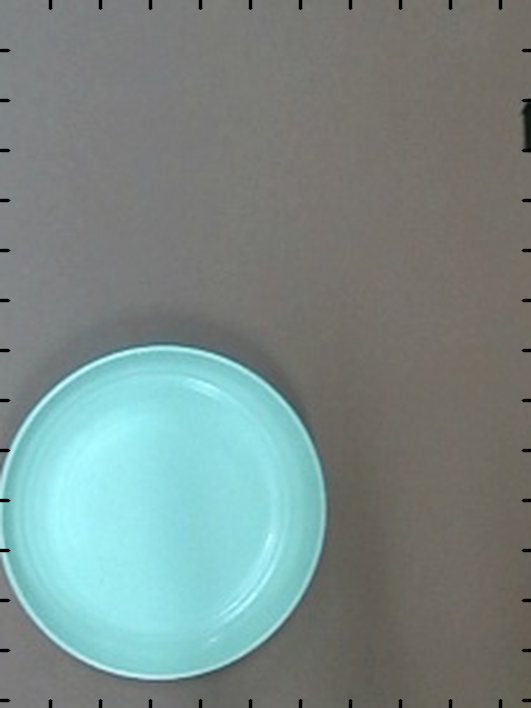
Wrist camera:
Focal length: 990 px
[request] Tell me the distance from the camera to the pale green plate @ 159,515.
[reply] 0.596 m
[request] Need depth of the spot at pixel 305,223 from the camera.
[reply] 0.636 m
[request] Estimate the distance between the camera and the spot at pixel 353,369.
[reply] 0.641 m
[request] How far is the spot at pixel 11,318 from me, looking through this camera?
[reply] 0.586 m
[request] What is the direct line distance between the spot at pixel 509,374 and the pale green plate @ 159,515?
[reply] 0.252 m
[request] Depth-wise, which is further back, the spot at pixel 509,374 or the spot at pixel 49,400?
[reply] the spot at pixel 509,374
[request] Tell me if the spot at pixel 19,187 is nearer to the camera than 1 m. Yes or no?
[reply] yes
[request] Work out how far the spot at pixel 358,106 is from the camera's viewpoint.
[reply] 0.649 m
